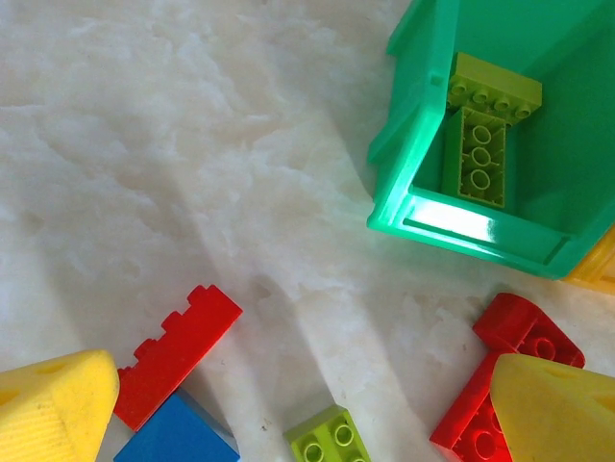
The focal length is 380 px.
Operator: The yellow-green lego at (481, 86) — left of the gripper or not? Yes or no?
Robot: No
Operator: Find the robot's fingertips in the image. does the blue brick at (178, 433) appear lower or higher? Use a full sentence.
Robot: In the image, the blue brick at (178, 433) appears lower than the robot's fingertips.
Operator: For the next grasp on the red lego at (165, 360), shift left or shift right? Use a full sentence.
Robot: Horizontally, the red lego at (165, 360) is offset from the gripper to the left.
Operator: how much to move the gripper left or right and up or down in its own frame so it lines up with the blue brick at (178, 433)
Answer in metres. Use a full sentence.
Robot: In the gripper's frame, pointing the fingers straight at the blue brick at (178, 433) calls for a shift of 0.051 metres left and 0.066 metres down.
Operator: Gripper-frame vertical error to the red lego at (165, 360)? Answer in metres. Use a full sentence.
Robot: The TCP, moving up or down in the tool frame to center on the red lego at (165, 360), needs to go 0.045 metres down.
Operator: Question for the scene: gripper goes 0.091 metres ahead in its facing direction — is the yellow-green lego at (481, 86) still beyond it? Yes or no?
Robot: Yes
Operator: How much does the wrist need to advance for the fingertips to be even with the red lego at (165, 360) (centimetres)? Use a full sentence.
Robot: Ignoring sideways offset, the red lego at (165, 360) is ahead of the fingertips along the gripper's axis by 4.9 centimetres.
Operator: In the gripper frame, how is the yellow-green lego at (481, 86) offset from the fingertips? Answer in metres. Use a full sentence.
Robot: The hand-frame displacement from the fingertips to the yellow-green lego at (481, 86) is 0.114 metres right, 0.052 metres up and 0.190 metres forward.
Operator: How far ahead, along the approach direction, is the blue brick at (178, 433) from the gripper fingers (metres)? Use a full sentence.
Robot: Along where the gripper points, the separation between its tips and the blue brick at (178, 433) is 0.031 metres.
